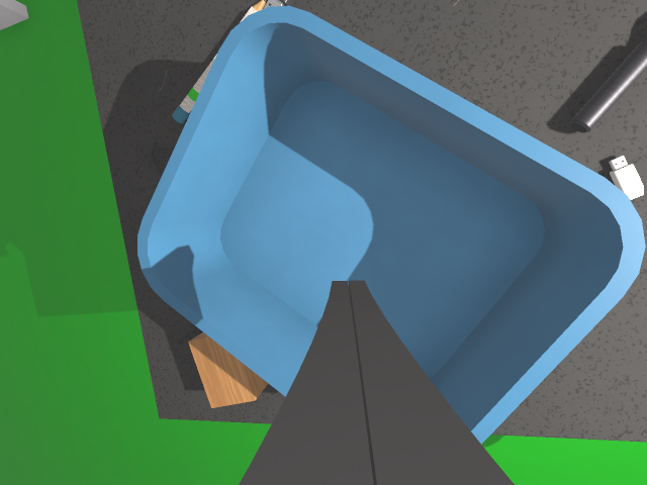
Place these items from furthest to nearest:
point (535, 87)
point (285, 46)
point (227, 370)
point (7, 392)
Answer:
point (7, 392) > point (227, 370) > point (535, 87) > point (285, 46)

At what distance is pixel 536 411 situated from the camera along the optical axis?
0.771 ft

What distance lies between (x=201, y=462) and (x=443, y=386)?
4.448 ft

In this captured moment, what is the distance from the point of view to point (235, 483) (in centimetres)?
118.7

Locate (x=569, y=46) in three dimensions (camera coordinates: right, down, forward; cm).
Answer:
(15.7, -12.5, 20.3)

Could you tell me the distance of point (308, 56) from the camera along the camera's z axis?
0.200 meters

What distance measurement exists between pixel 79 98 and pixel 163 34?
1.204 metres

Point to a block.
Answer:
(223, 374)

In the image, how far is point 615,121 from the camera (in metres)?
0.202

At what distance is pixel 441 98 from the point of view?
0.149m

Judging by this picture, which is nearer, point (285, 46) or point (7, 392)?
point (285, 46)

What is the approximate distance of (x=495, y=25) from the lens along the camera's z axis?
8.34 inches

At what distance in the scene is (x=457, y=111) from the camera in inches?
5.81

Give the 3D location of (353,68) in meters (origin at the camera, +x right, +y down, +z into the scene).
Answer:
(0.016, -0.096, 0.174)

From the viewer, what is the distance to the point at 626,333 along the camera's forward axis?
21.4 cm

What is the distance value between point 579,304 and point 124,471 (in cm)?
177.7

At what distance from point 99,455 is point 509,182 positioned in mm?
1837

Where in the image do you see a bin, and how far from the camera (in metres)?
[384, 208], 0.242 metres

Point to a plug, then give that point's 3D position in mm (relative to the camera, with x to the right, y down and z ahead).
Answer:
(626,177), at (190, -41, 199)
